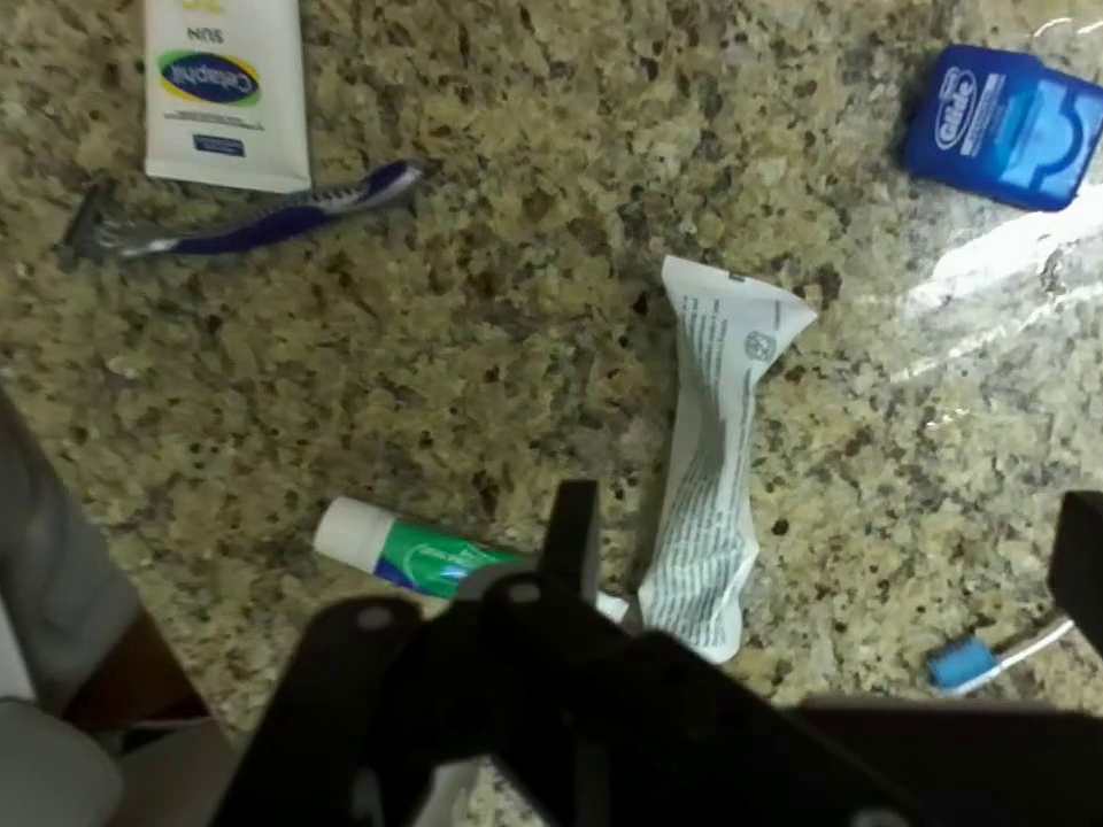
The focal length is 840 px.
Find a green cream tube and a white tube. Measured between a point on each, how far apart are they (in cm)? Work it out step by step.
Green cream tube: pixel (390, 547), depth ≈ 31.4 cm
White tube: pixel (222, 67), depth ≈ 29.7 cm
Gap in the image plane ≈ 18.0 cm
Depth gap = 31.4 - 29.7 = 1.7 cm
Straight-line distance = √(gap in the image plane² + depth gap²) = √(18.0² + 1.7²) = 18.1 cm
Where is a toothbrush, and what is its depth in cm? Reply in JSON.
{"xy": [967, 664], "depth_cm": 32.5}
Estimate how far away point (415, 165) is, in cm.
30.1
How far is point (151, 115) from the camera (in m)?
0.303
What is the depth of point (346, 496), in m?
0.331
